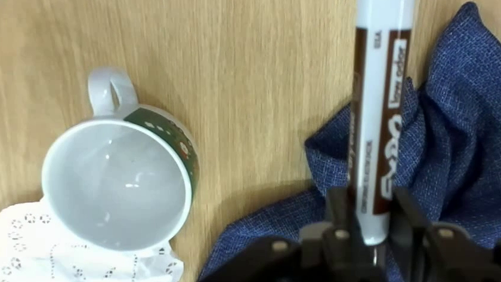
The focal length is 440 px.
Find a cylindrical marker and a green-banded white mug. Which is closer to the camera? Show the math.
Cylindrical marker: pixel (382, 108), depth: about 14.2 cm
Green-banded white mug: pixel (118, 178), depth: about 42.7 cm
Comparison: 14.2 < 42.7
Closer to the camera: cylindrical marker
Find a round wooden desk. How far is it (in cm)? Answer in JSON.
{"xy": [242, 29], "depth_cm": 38.7}
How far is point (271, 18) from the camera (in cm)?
38.4
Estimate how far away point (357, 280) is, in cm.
9.9
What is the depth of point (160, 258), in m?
0.465
